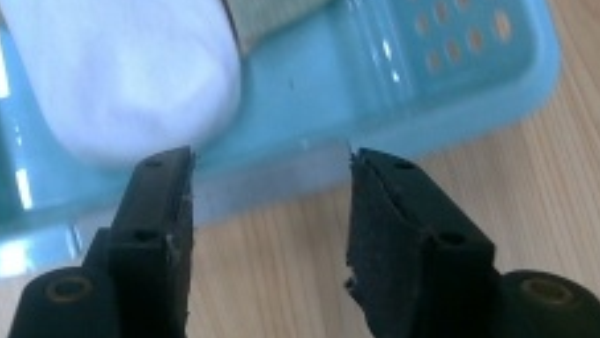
**Question:** Do you have the basket in sight? Reply YES or NO.
**Answer:** YES

**Question:** Straight-line distance, the surface at column 241, row 59 to the surface at column 212, row 278? Use cm.
**Answer:** 9.2 centimeters

